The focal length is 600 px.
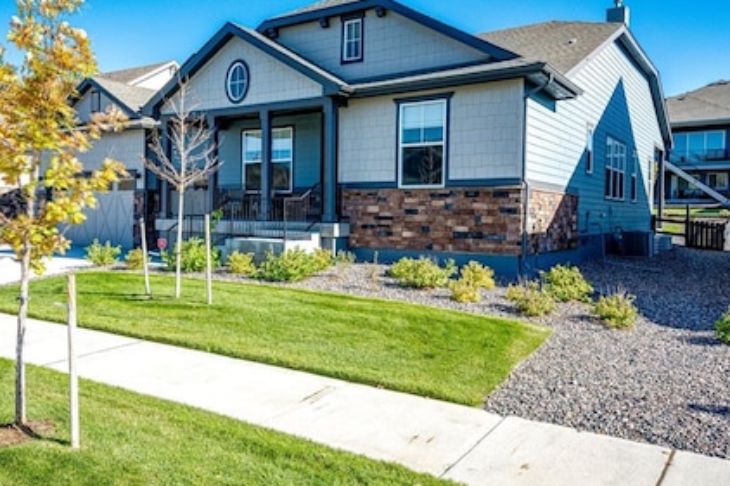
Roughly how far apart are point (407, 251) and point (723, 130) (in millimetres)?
33751

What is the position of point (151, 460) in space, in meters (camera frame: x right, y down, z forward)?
(-1.36, 1.38, 3.74)

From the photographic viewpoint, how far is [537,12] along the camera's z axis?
63.5 feet

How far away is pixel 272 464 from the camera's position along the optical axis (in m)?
3.79

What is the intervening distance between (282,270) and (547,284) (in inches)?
184

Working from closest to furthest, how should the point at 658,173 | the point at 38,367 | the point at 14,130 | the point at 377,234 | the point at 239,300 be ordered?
1. the point at 14,130
2. the point at 38,367
3. the point at 239,300
4. the point at 377,234
5. the point at 658,173

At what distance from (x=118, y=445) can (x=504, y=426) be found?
2804 mm

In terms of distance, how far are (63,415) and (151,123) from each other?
1354 cm

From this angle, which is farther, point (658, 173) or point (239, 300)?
point (658, 173)

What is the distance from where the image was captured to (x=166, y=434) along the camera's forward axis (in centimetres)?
419

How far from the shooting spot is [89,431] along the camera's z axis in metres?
4.16

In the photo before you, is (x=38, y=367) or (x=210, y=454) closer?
(x=210, y=454)

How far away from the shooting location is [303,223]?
45.2 ft

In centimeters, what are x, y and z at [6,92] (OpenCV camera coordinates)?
(-238, -100, 372)

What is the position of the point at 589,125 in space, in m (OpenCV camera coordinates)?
(5.79, -3.09, 16.14)

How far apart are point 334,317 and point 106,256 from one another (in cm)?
747

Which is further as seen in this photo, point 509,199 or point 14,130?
point 509,199

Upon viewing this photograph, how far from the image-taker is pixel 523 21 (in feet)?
60.7

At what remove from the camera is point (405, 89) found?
1294 centimetres

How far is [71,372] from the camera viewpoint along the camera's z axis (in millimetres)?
3814

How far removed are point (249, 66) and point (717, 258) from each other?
1360 centimetres

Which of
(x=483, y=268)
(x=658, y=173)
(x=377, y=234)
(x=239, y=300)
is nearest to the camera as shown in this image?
(x=239, y=300)

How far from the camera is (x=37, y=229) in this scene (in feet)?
12.7
